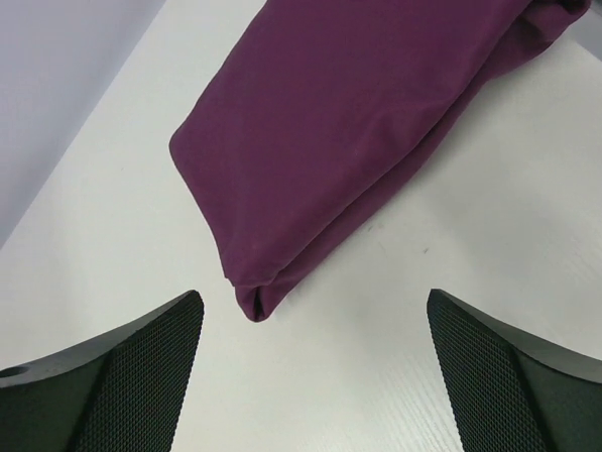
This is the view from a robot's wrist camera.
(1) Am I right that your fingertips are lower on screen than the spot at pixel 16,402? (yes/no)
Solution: No
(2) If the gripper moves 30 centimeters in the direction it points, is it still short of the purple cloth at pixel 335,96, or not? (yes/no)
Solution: No
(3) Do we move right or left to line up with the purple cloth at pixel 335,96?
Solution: Right
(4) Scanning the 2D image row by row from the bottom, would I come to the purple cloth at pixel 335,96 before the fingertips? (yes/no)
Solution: No
